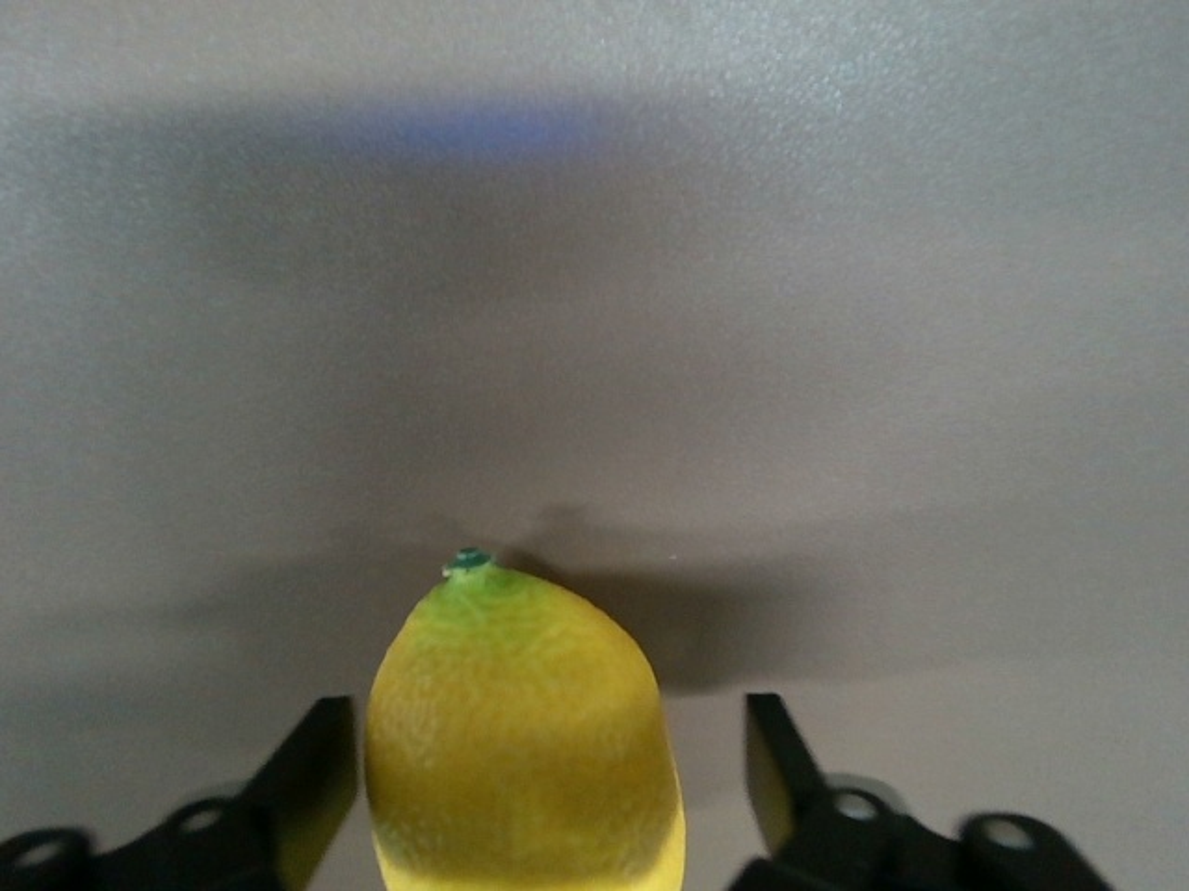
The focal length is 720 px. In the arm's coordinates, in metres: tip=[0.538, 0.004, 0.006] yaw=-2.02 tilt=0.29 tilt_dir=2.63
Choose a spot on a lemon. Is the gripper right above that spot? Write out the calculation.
Lemon: pixel (522, 771)
Spot straight below the gripper: (555, 671)
Gap right in the image ≈ -0.001 m
Gap up in the image ≈ 0.021 m, ignoring height (the point only appears below the landing spot because of the viewpoint)
Image right, in the arm's axes = (cos(yaw), sin(yaw)) = (cos(-2.02), sin(-2.02)) = (-0.434, -0.901)
Image up, in the arm's axes = (-sin(yaw), cos(yaw)) = (0.901, -0.434)
Move = gap right · image right + gap up · image up = -0.001 · (-0.434, -0.901) + 0.021 · (0.901, -0.434) = (0.019, -0.008) m
Goal = tip + move = (0.538, 0.004) + (0.019, -0.008) = (0.557, -0.004) m
Length of the move = √(0.019² + (-0.008)²) = 0.021 m
Lined up (within 0.02 m)? 0.021 ≥ 0.02, so no
